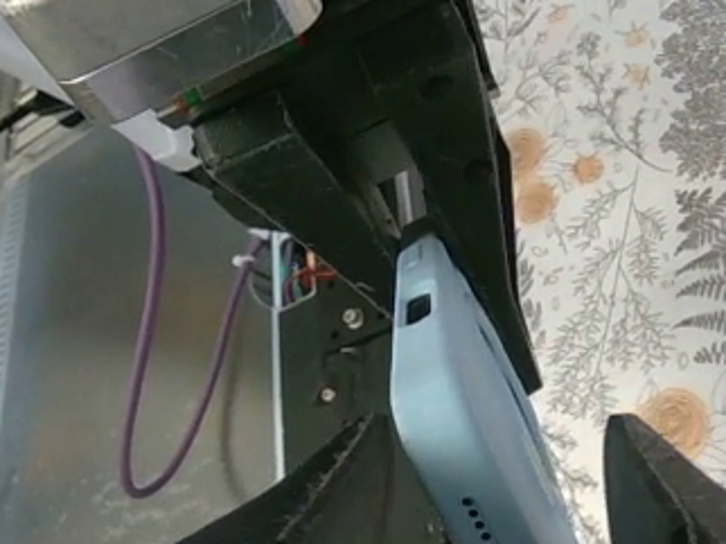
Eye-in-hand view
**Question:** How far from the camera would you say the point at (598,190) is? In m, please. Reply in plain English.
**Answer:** The distance from the camera to the point at (598,190) is 0.526 meters.

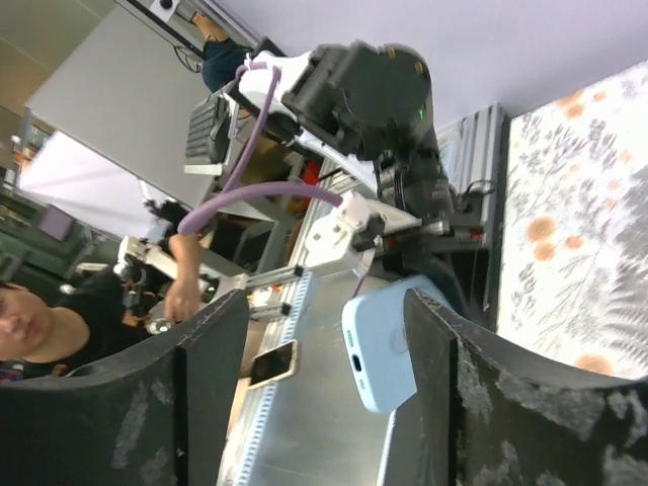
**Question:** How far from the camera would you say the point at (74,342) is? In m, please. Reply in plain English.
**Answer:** The distance from the camera to the point at (74,342) is 1.025 meters.

